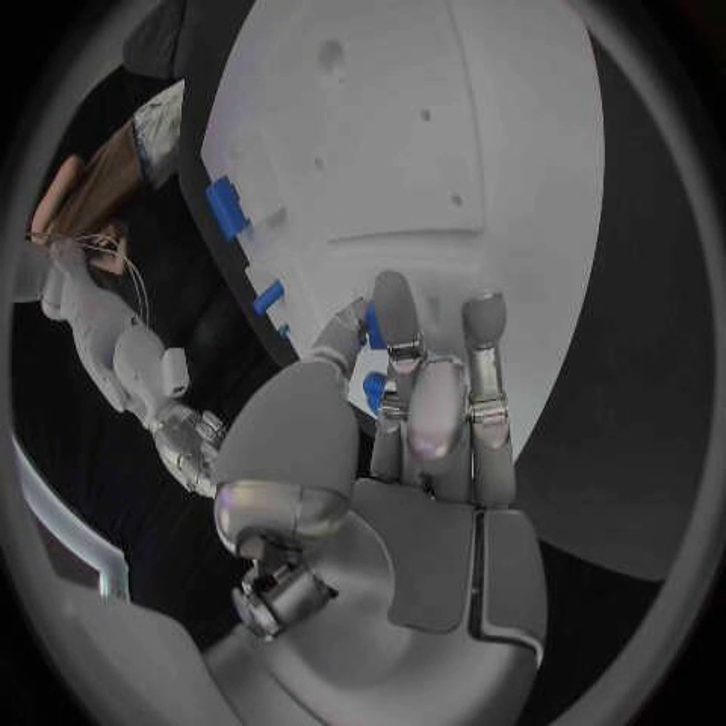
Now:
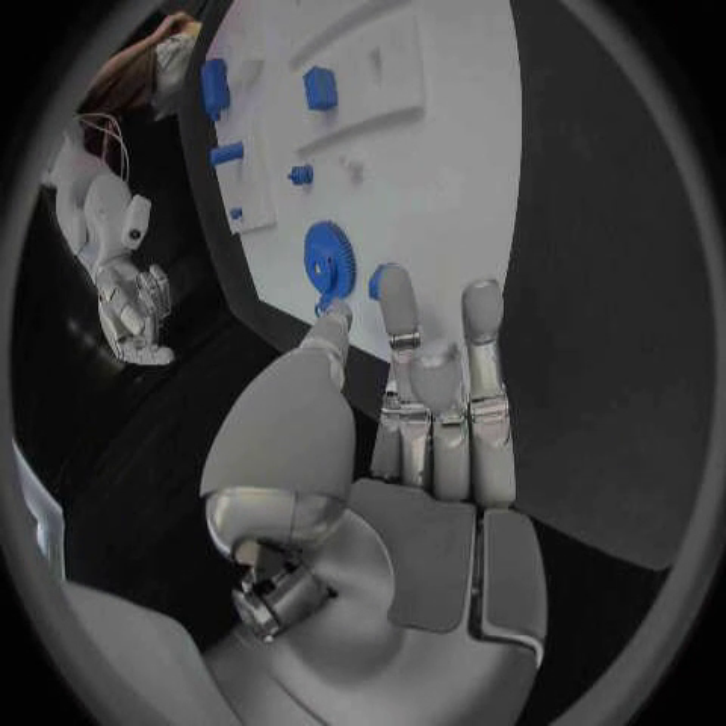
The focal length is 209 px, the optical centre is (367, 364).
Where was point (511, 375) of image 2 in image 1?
[533, 484]
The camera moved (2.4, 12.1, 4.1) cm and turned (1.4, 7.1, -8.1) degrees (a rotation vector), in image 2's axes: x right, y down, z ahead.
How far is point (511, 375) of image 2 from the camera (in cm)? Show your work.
Same point in image 1: (533, 484)
Lens distortion: too large to triangulate
Depth ≈ 14.0 cm
